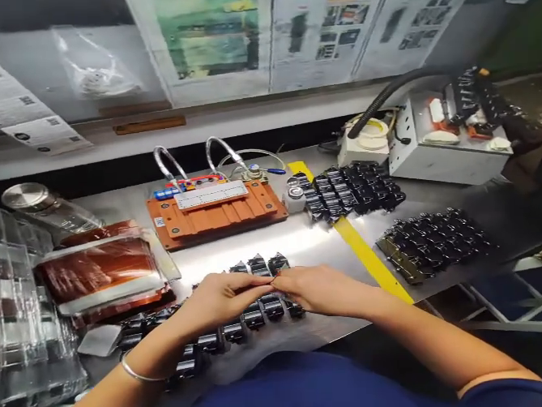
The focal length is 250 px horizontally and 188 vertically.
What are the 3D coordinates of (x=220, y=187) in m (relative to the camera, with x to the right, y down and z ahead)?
(-0.122, -0.048, 0.656)

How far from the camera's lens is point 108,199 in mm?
770

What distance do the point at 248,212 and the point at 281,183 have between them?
18.7 cm

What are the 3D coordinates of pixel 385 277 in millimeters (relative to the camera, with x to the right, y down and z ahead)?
(295, 250, 602)

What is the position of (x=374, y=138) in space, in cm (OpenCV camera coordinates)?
(30.2, -24.7, 76.4)

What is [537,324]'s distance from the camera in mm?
702

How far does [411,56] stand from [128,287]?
37.92 inches

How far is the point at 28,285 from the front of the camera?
19.09 inches

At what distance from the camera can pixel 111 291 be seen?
0.537 meters

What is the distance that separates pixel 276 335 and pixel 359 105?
2.743ft

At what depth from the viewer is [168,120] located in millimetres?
633

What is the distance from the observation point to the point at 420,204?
0.761m

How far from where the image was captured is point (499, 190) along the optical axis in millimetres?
802

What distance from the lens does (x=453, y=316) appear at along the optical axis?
3.664 ft

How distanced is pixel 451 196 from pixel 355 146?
39.4 centimetres

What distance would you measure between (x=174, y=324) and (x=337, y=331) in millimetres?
427

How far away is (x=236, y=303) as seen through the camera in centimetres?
27.2

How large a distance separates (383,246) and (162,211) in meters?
0.575
